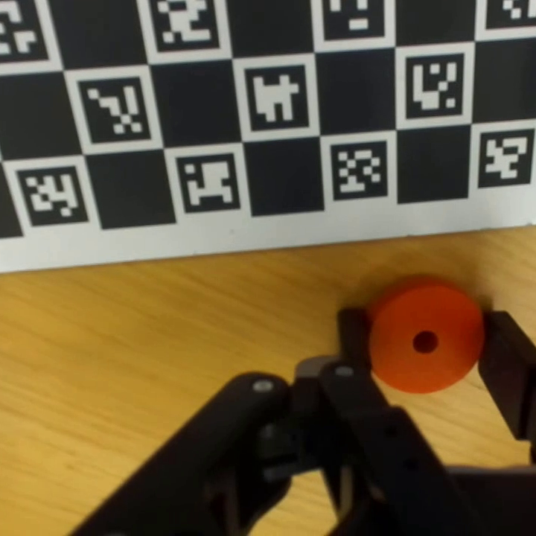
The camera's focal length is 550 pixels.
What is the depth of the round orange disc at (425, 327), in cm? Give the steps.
Physical span ≈ 3.7 cm
Opposite edges: (423, 275), (429, 393)
Span in the image = √((429 − 423)² + (393 − 275)²) = 118 px
Distance = focal length × physical span ÷ span in the image = 550 × 3.7 ÷ 118 = 17.2 cm
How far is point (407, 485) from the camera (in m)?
0.083
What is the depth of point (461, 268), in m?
0.167
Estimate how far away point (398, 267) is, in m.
0.165
